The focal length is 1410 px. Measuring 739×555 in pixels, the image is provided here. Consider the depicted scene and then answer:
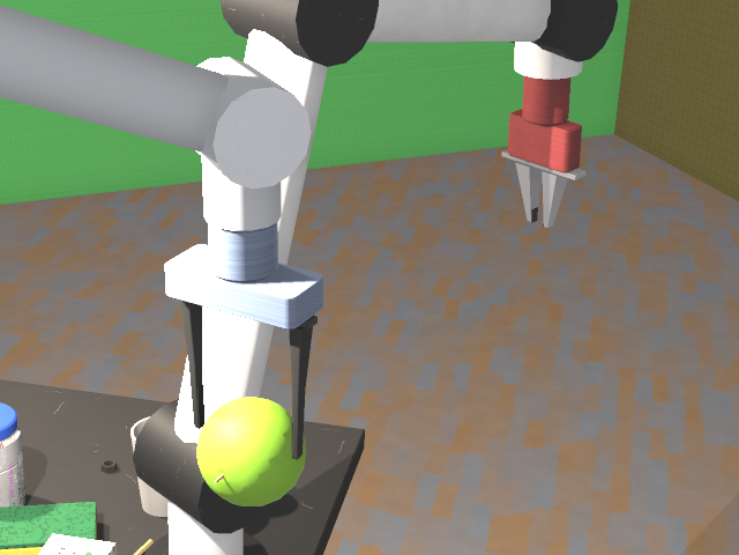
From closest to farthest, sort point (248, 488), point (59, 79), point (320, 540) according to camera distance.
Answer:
point (59, 79)
point (248, 488)
point (320, 540)

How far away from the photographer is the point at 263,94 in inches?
36.41

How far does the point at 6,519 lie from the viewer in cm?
148.8

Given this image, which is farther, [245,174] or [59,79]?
[245,174]

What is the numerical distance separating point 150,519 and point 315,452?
0.232 metres

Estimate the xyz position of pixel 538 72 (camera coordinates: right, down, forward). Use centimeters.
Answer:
(18.2, -22.1, 151.5)

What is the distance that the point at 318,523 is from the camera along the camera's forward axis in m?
1.551

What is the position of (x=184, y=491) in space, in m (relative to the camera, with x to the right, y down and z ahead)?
(-0.174, 0.201, 1.327)

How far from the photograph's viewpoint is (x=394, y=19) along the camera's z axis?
1305 mm

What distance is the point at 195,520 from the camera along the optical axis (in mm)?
1363

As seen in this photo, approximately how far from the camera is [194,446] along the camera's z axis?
4.373ft

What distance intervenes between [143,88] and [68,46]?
54 mm

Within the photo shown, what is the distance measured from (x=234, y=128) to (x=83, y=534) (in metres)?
0.687

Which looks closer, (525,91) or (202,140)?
(202,140)

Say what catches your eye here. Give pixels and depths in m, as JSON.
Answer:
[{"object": "sponge", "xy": [37, 526], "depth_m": 1.479}]

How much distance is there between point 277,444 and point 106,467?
0.622 meters

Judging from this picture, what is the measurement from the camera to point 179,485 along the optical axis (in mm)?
1332

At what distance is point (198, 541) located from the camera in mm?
1372
